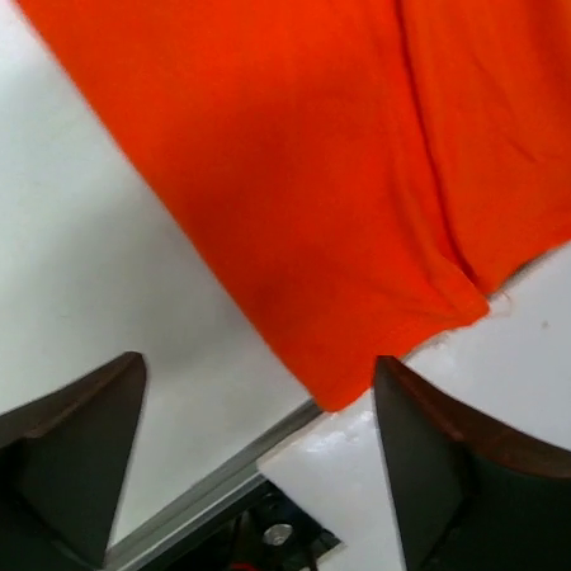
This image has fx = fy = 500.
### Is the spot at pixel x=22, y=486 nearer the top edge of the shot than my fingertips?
No.

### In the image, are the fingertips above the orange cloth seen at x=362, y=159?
No.

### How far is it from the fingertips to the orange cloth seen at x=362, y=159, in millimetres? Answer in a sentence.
It's 114mm.

